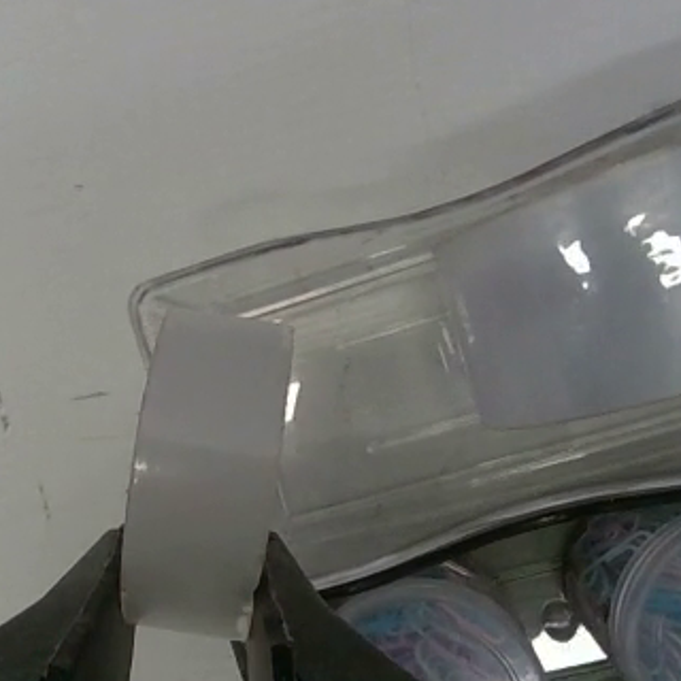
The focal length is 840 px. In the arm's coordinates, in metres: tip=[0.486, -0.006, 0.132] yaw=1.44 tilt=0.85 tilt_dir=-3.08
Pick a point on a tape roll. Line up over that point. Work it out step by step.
Tape roll: pixel (201, 513)
Spot straight below the gripper: (193, 549)
Gap right in the picture ≈ 0.007 m
Gap up in the picture ≈ 0.009 m
Picture right, in the arm's axes = (cos(yaw), sin(yaw)) = (cos(1.44), sin(1.44)) = (0.130, 0.991)
Picture up, in the arm's axes = (-sin(yaw), cos(yaw)) = (-0.991, 0.130)
Move = gap right × picture right + gap up × picture up = 0.007 × (0.130, 0.991) + 0.009 × (-0.991, 0.130) = (-0.008, 0.008) m
Target = tip + move = (0.486, -0.006) + (-0.008, 0.008) = (0.478, 0.002) m
Length of the move = √((-0.008)² + 0.008²) = 0.011 m
Lined up to begin with (within 0.02 m)? 0.011 < 0.02, so yes
